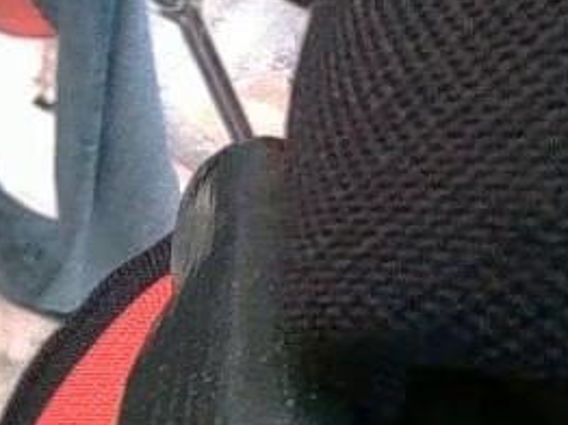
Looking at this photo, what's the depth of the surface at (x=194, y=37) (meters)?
0.956 m
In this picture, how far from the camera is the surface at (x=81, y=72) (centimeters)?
56.5 cm
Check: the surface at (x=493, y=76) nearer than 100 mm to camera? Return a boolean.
True
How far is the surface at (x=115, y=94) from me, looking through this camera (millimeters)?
603 mm
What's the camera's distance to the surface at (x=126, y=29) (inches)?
21.9 in
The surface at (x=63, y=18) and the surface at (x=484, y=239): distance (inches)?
20.4 in
